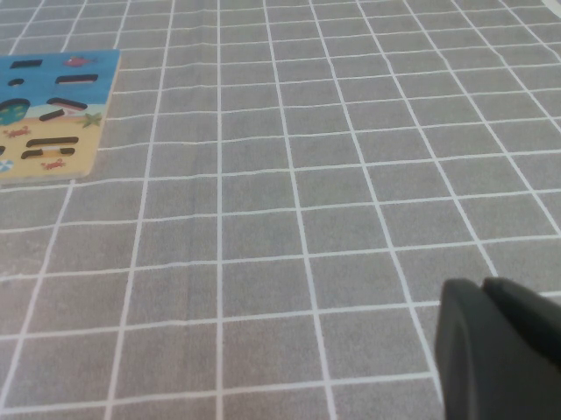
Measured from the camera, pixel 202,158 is 0.367 m away.
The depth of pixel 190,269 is 0.290 m.
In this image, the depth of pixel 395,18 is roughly 0.513 m.
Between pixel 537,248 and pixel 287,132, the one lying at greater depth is pixel 287,132.
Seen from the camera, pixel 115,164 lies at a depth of 0.368 m.
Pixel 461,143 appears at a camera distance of 0.361 m.
